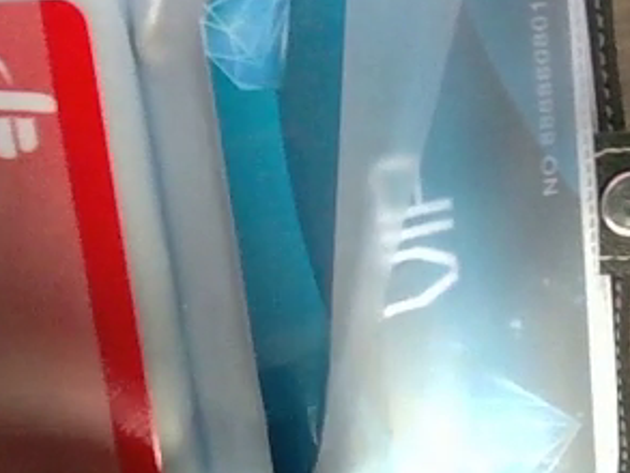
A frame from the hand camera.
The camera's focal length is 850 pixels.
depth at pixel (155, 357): 0.095 m
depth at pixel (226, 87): 0.097 m
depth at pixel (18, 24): 0.085 m
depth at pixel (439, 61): 0.108 m
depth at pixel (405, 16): 0.106 m
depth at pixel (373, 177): 0.106 m
